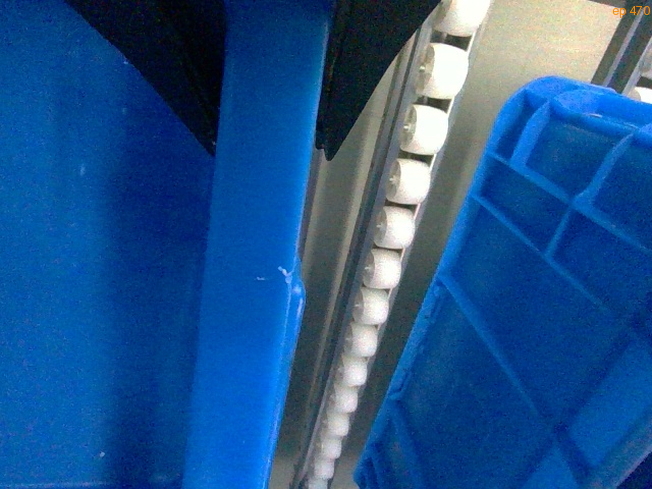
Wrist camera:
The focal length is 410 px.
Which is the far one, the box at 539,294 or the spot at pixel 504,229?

The spot at pixel 504,229

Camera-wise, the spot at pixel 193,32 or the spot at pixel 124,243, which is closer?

The spot at pixel 193,32

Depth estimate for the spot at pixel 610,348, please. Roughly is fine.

~165 mm

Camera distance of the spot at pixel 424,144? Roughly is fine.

~252 mm

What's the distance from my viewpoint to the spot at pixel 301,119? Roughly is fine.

~68 mm

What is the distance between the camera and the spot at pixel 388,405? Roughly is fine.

~369 mm

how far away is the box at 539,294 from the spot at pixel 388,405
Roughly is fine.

~209 mm

